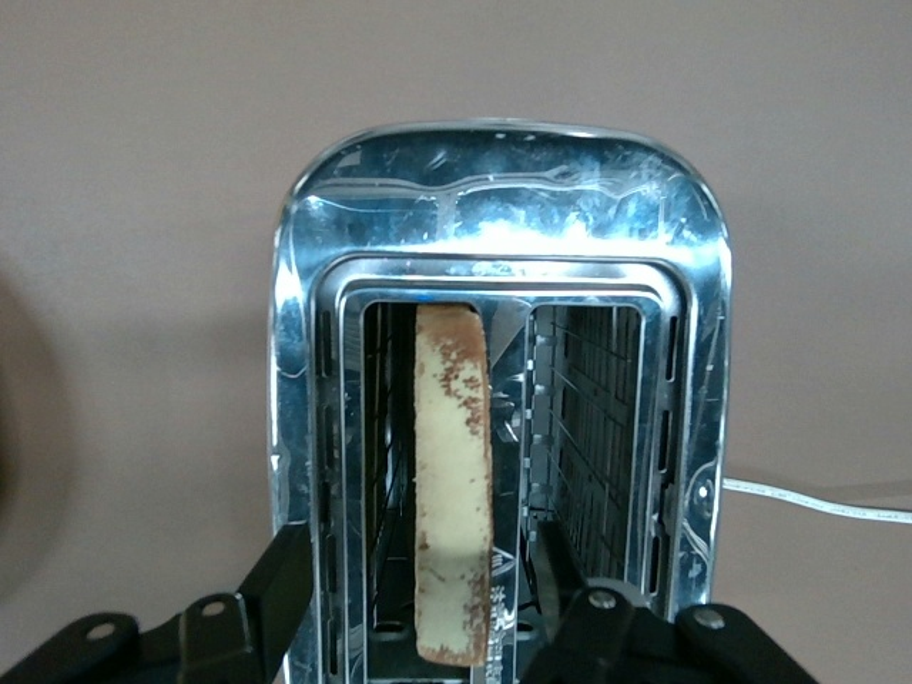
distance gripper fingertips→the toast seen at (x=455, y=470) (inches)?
Approx. 1.6 inches
